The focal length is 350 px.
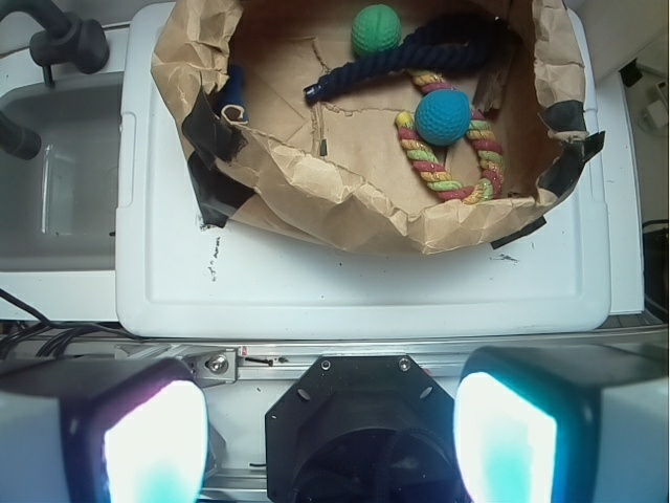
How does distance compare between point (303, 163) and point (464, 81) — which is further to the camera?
point (464, 81)

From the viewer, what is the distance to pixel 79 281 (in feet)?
0.915

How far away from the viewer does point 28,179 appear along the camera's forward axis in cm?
28.6

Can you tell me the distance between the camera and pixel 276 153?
0.181 metres

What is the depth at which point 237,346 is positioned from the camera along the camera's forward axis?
0.270 m

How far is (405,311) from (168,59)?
23.7 centimetres

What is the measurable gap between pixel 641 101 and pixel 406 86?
0.225 meters

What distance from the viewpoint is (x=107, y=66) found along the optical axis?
0.949 ft

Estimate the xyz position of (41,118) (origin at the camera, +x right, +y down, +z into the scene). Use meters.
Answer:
(-0.251, -0.125, 0.289)

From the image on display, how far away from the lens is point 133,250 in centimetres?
27.3

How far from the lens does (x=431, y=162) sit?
0.894ft

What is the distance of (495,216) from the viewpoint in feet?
0.613

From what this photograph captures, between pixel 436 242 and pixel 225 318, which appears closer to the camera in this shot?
pixel 436 242

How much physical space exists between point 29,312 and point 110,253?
3.44 inches

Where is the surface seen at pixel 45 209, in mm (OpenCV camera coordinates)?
(-237, -41, 285)

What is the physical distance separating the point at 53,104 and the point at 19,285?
16.4cm

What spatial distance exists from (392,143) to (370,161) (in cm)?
2.5

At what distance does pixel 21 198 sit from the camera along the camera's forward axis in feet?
0.936

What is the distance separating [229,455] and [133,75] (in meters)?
0.325

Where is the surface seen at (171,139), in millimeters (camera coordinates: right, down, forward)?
(-122, -96, 281)
